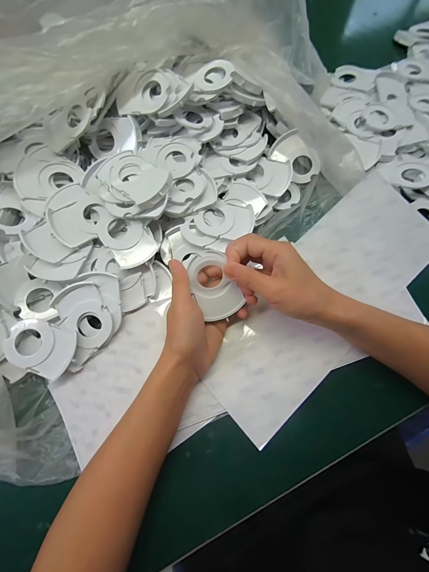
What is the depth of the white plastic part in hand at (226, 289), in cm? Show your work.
Endpoints: (198, 255), (227, 318)
Actual size: about 7.8 cm
Size in the image = sqrt((227 - 198)^2 + (318 - 255)^2) = 69 px
Focal length: about 250 px
Distance from the camera = focal length * actual size / size in the image = 250 * 7.8 / 69 = 28.3 cm
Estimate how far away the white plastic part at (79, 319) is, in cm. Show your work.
Endpoints: (67, 286), (98, 348)
Actual size: about 8.3 cm
Size in the image = sqrt((98 - 67)^2 + (348 - 286)^2) = 69 px
Distance from the camera = focal length * actual size / size in the image = 250 * 8.3 / 69 = 30.1 cm
